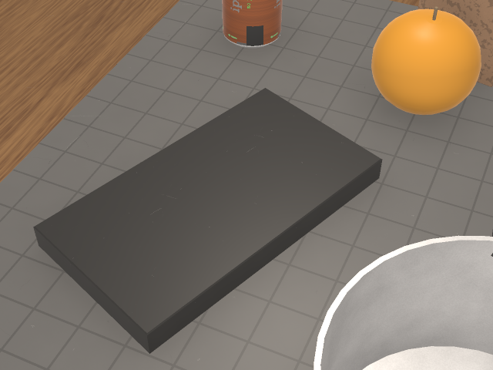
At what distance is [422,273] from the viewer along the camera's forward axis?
0.400 meters

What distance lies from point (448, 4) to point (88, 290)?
36.4 cm

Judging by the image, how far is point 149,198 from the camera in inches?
20.23

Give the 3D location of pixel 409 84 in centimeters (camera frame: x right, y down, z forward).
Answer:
(12.1, -7.5, 56.5)

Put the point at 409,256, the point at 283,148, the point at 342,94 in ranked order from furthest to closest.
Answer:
the point at 342,94 > the point at 283,148 > the point at 409,256

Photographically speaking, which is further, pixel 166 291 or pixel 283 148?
pixel 283 148

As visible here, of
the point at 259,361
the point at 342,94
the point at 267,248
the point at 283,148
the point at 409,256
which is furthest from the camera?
the point at 342,94

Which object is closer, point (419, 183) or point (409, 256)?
point (409, 256)

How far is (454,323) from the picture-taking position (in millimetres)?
433

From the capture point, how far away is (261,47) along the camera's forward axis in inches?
26.69

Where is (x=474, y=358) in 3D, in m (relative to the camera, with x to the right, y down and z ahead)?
(0.132, 0.101, 0.443)

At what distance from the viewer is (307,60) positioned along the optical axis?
0.664m

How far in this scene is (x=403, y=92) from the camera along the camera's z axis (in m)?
0.572

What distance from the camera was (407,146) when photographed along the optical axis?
582 mm

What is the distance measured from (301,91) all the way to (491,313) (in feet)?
0.893

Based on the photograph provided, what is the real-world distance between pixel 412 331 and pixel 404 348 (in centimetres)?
1.6

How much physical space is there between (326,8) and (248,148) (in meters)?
0.236

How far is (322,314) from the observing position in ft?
1.541

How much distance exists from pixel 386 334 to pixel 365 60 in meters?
0.306

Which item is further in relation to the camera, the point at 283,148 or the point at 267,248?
the point at 283,148

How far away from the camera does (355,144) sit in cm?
55.3

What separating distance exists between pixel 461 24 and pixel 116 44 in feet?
5.321

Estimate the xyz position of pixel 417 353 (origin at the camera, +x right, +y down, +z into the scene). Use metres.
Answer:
(0.100, 0.098, 0.445)
